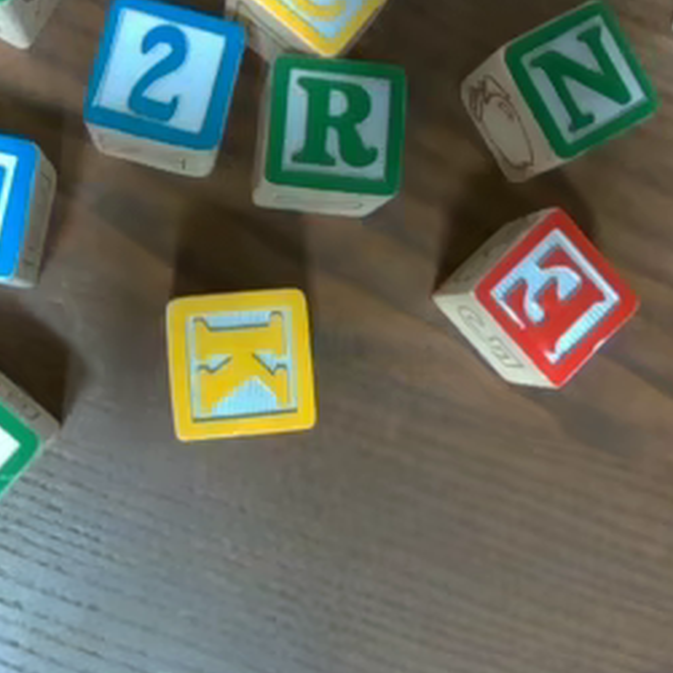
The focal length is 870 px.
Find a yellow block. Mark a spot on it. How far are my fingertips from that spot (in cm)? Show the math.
Where the fingertips would meet: at (274, 587), depth: about 9.5 cm
Yellow block: at (242, 395), depth: about 18.4 cm
Forward = object depth - fingertip depth = 18.4 - 9.5 = 8.9 cm
Right of the fingertips: about -0.8 cm
Down from the fingertips: about -0.9 cm
Total distance = sqrt(forward^2 + right^2 + down^2) = sqrt(8.9^2 + (-0.8)^2 + (-0.9)^2) = 9.0 cm
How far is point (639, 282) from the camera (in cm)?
22.9
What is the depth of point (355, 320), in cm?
21.9
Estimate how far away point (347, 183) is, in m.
0.190
